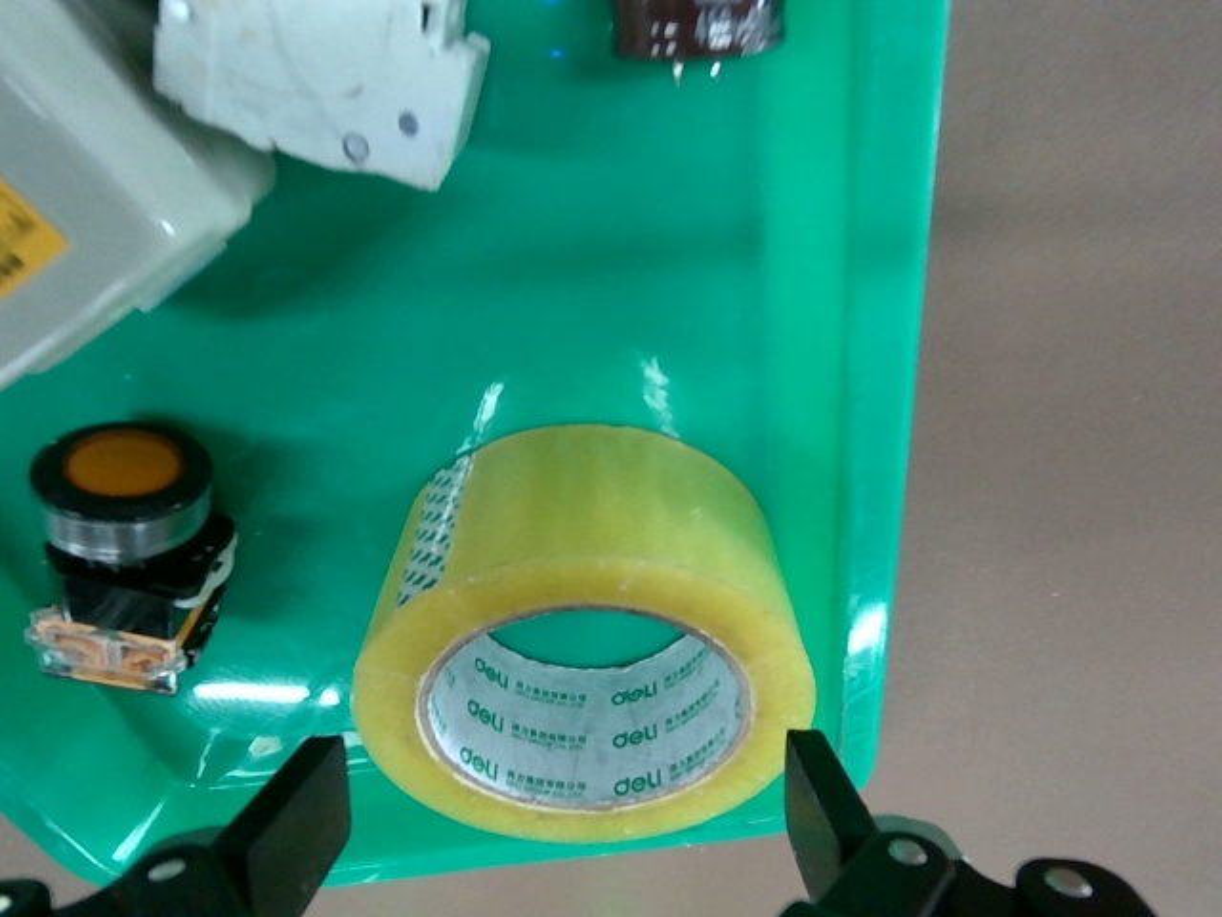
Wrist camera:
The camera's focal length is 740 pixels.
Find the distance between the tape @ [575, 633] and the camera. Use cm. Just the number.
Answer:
22.3
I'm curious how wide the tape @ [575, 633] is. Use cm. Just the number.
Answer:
9.3
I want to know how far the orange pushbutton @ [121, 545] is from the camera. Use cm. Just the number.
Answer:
15.8
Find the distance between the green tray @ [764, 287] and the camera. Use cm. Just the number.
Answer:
16.2
